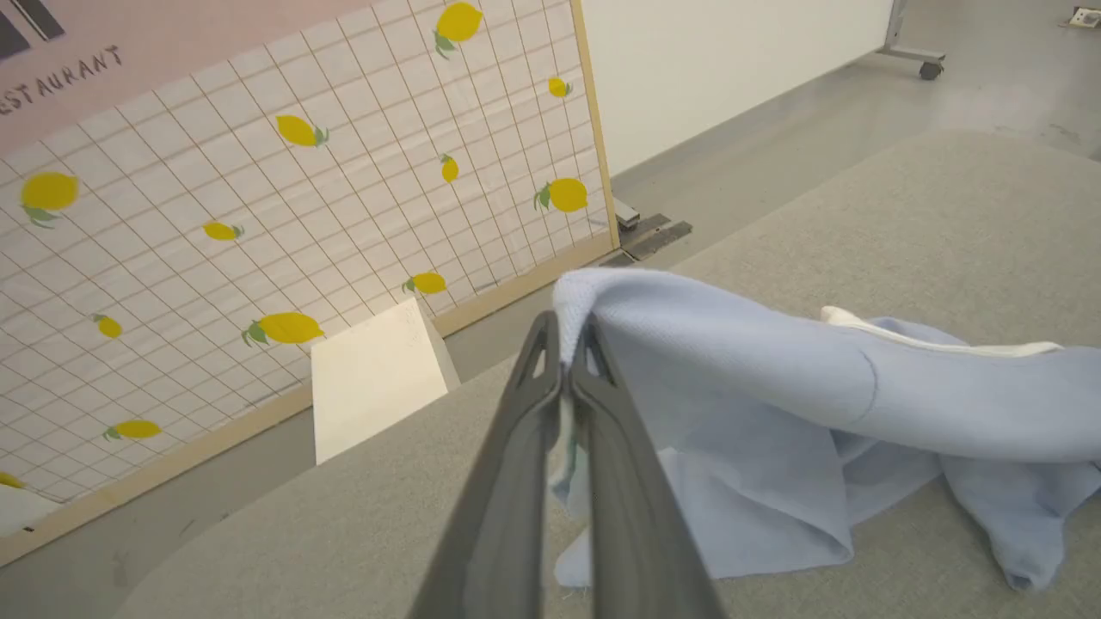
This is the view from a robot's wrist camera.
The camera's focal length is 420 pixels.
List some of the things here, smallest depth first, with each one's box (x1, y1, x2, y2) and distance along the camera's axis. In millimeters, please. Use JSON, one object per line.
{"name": "lemon patterned partition board", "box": [0, 0, 610, 500], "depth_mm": 614}
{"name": "white box", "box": [311, 298, 459, 464], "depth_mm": 727}
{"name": "white rolling whiteboard", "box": [581, 0, 893, 175], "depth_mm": 1037}

